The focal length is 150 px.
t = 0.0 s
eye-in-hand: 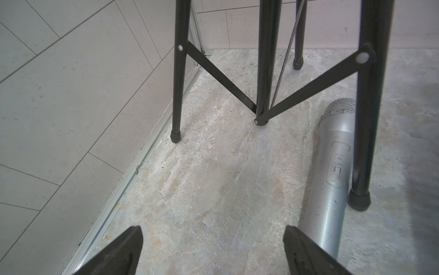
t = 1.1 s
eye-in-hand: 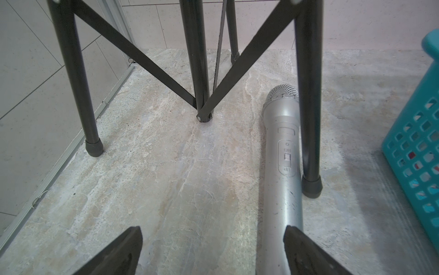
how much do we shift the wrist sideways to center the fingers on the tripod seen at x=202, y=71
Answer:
1.3 cm left
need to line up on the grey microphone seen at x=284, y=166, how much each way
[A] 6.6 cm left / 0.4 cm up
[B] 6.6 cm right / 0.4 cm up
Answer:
[B]
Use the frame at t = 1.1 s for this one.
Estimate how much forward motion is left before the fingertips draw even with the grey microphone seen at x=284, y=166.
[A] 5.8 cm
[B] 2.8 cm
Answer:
[A]
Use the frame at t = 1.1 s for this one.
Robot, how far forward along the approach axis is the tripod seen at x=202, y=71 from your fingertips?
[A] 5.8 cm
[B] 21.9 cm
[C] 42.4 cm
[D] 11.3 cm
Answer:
[D]
